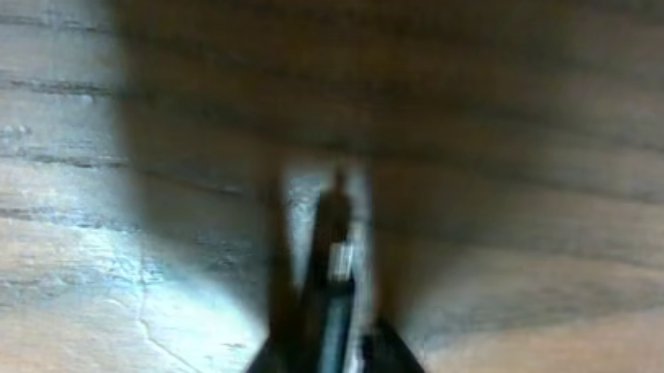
Query: From the camera's viewpoint, is the surface at [398, 315] closer in than the surface at [646, 93]? (Y/N)
Result: N
Query: What depth would a depth sensor at the camera report for the surface at [524, 227]? Give it in millimeters. No need to be exact. Digits only.
Result: 84
Query: Depth to the surface at [278, 214], please. Give it in millimeters. No need to be exact. Digits only.
Result: 80
Query: Give me the depth of the surface at [208, 10]. Give it in millimeters. No need to be exact. Digits only.
Result: 63
Query: How much is the distance from the surface at [646, 93] to the surface at [524, 227]? Give it in millimeters. No need to be exact. Digits only.
Result: 25
